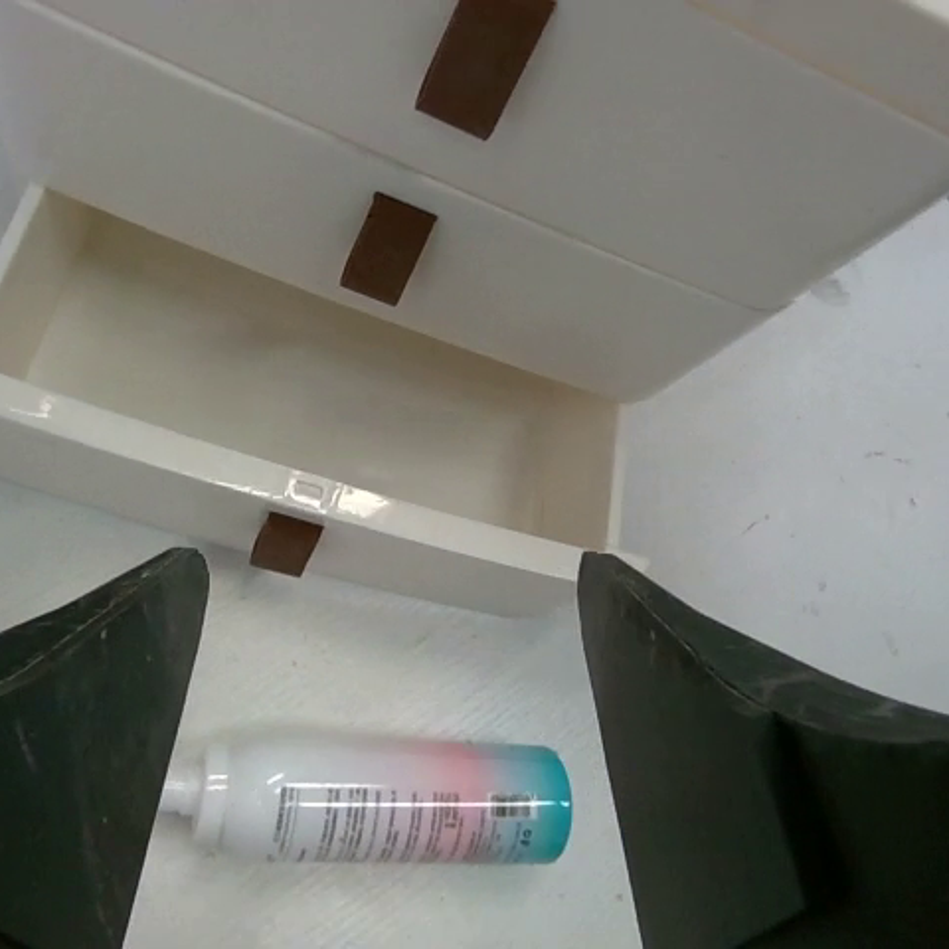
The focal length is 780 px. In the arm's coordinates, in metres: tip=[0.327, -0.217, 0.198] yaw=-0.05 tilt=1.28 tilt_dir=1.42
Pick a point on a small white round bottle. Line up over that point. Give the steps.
Small white round bottle: pixel (305, 799)
Spot straight below the gripper: (249, 683)
Gap right in the picture ≈ 0.016 m
Gap up in the picture ≈ -0.042 m
Picture right, in the arm's axes = (cos(yaw), sin(yaw)) = (cos(-0.05), sin(-0.05)) = (0.999, -0.050)
Picture up, in the arm's axes = (-sin(yaw), cos(yaw)) = (0.050, 0.999)
Move = gap right × picture right + gap up × picture up = 0.016 × (0.999, -0.050) + (-0.042) × (0.050, 0.999) = (0.014, -0.043) m
Goal = tip + move = (0.327, -0.217) + (0.014, -0.043) = (0.341, -0.260) m
Length of the move = √(0.014² + (-0.043)²) = 0.045 m
Lined up before the move (within 0.02 m)? 0.045 ≥ 0.02, so no
